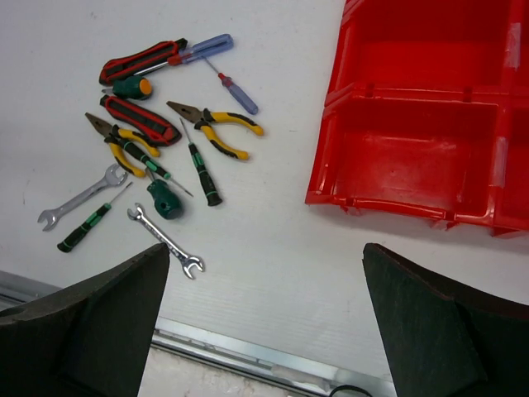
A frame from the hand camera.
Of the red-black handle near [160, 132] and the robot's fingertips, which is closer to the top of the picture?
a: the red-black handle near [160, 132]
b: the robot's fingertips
a: the red-black handle near [160, 132]
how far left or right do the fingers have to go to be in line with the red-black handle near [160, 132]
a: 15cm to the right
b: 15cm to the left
b: 15cm to the left
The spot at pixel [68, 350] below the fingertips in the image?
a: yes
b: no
a: yes
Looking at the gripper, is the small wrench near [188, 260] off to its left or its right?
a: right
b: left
b: left
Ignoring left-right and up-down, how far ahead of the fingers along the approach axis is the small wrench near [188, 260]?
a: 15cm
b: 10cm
a: 15cm
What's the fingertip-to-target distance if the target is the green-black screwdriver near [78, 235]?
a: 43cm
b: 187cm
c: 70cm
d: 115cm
a: 43cm
